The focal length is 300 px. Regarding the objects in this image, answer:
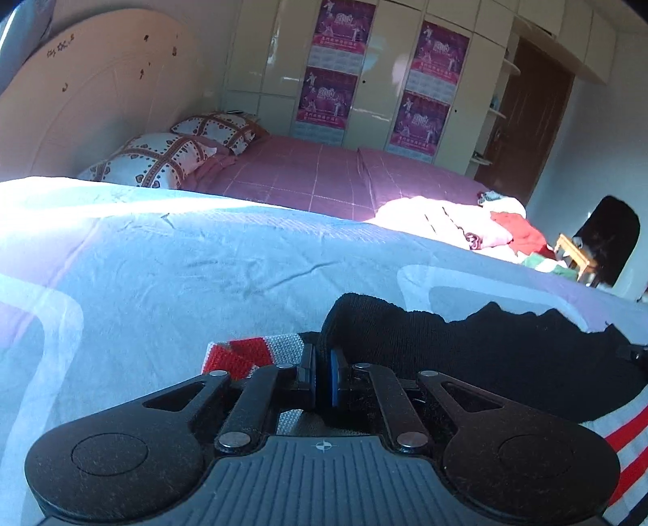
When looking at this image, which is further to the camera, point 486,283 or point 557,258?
point 557,258

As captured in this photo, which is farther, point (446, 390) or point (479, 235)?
point (479, 235)

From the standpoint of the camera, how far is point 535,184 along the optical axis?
8.939 ft

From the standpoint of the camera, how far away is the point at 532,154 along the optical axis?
8.254 feet

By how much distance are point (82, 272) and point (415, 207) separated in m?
1.01

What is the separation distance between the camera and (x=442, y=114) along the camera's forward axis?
1.99 meters

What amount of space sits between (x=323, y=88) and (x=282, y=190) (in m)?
1.41

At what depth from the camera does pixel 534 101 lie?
2.13 metres

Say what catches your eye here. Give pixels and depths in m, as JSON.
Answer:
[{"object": "small black knit sweater", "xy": [486, 348], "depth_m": 0.171}]

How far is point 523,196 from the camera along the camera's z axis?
2823 mm

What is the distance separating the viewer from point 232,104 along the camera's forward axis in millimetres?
1960

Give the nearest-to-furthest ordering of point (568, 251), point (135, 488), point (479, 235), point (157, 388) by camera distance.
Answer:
point (135, 488) < point (157, 388) < point (479, 235) < point (568, 251)

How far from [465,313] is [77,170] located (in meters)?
1.08

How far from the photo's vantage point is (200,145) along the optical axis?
93.5 cm

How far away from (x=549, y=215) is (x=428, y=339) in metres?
3.49

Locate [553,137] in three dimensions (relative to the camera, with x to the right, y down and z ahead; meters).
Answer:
(2.538, -1.592, 2.344)

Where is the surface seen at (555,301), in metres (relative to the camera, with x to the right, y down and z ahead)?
(0.263, 0.023, 0.271)

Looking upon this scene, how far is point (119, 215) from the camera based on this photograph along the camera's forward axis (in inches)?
9.07
